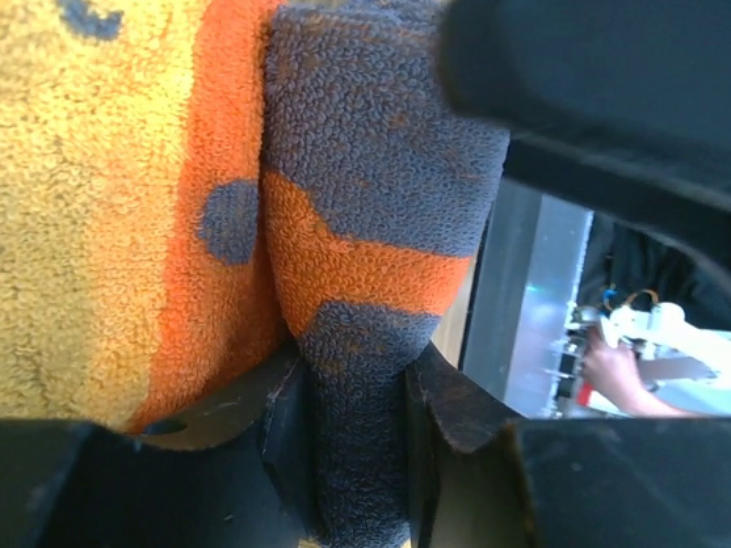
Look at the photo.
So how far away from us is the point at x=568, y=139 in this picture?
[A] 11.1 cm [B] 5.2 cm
[B] 5.2 cm
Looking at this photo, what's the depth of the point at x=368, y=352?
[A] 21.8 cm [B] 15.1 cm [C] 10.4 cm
[C] 10.4 cm
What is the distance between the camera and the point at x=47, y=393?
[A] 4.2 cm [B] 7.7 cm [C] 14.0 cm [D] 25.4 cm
[B] 7.7 cm
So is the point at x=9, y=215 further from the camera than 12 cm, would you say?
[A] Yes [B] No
[B] No
